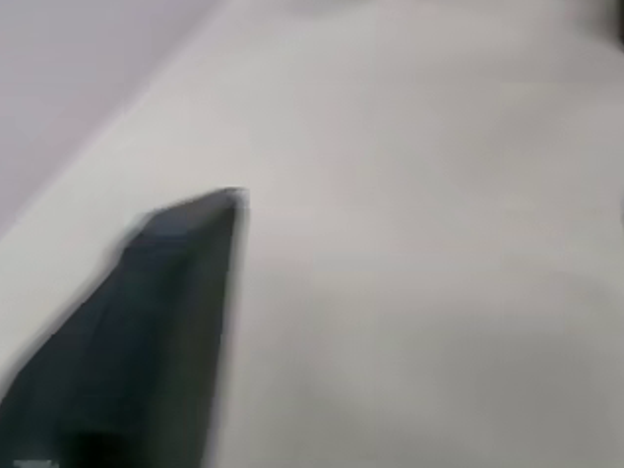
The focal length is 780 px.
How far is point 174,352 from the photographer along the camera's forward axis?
73mm

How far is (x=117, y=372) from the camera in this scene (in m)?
0.068

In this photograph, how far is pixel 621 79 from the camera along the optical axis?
171 millimetres

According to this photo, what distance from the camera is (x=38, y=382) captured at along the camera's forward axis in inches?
2.73

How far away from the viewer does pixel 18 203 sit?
0.701 ft
